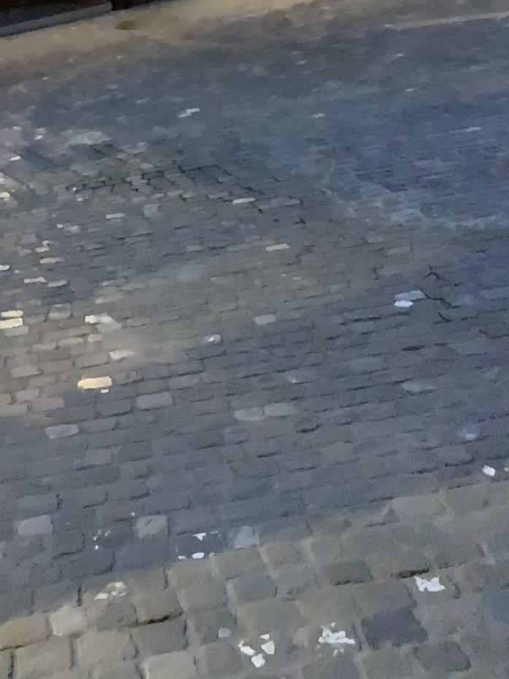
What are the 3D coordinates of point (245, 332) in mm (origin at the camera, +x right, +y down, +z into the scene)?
(-30, -22, 3714)

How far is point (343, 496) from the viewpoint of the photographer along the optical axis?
2.66m

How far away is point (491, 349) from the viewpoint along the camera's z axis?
3.39 m

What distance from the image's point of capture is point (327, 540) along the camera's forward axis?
249 centimetres

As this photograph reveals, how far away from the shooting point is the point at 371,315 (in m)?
3.75

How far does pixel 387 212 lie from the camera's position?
4.87 m

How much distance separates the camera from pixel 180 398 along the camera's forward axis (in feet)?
10.7

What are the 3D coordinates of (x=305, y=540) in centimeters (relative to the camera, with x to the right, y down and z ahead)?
(11, 42, 250)

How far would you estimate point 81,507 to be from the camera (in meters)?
2.73

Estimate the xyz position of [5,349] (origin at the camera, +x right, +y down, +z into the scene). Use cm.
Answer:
(-82, 3, 377)

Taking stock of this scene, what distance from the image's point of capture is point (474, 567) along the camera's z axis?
7.67 feet

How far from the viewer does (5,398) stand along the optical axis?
133 inches
